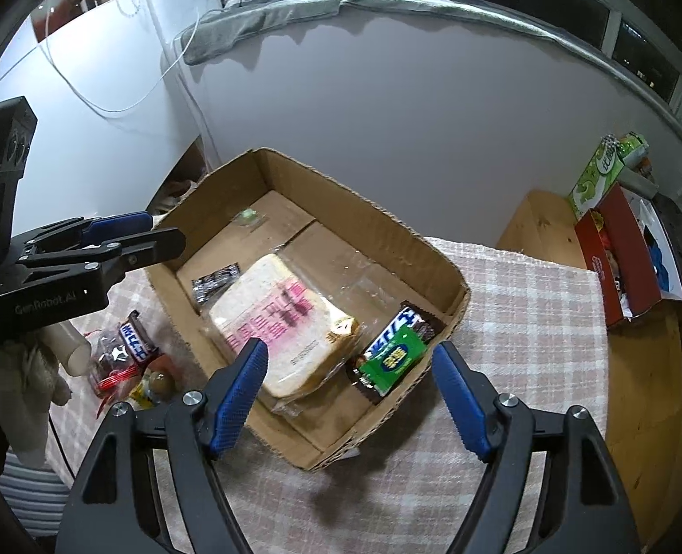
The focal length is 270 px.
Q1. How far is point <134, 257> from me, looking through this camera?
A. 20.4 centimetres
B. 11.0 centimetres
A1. B.

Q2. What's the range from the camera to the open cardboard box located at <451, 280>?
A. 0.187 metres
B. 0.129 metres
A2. A.

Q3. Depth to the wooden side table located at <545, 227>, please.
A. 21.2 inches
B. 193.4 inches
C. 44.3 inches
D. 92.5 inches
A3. A.

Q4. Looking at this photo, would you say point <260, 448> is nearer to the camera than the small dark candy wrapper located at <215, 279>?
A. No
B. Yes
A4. B.

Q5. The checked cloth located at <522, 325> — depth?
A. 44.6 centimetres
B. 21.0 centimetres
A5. B.

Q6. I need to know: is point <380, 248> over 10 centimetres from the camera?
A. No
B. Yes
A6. B.

